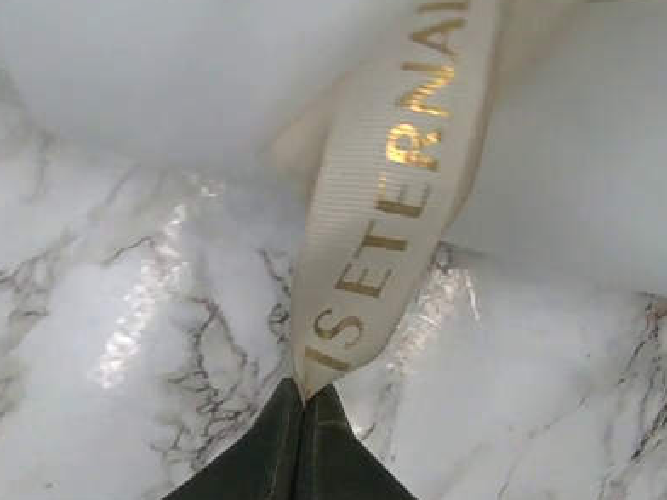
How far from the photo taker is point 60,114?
0.158 meters

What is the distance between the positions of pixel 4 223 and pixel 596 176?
170 millimetres

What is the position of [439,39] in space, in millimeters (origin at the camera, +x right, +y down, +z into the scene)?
(18, -36, 118)

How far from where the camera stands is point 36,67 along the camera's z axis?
0.149m

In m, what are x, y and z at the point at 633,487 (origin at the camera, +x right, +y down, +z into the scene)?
(0.109, 0.086, 0.233)

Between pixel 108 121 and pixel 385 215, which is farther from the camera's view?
pixel 108 121

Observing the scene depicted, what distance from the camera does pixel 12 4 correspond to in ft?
0.471

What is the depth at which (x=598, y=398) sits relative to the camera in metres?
0.226

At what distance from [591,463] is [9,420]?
20.0cm

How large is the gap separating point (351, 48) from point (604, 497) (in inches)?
7.25

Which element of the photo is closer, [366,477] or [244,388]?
[366,477]

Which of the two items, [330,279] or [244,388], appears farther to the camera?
[244,388]

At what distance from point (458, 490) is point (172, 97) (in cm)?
16.2

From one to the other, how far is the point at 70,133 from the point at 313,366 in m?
0.087

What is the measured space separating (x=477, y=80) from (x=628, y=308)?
0.457ft

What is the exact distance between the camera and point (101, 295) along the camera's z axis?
0.691 ft

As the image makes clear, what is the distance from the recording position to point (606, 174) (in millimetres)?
157

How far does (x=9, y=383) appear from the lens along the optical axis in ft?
0.698

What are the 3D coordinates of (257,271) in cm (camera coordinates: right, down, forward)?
(-2.4, 0.7, 21.3)

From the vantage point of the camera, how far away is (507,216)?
0.163m

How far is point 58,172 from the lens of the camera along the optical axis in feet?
0.671

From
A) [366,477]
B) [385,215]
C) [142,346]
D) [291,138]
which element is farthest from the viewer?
[142,346]

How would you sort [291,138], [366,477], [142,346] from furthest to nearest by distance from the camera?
[142,346] → [291,138] → [366,477]
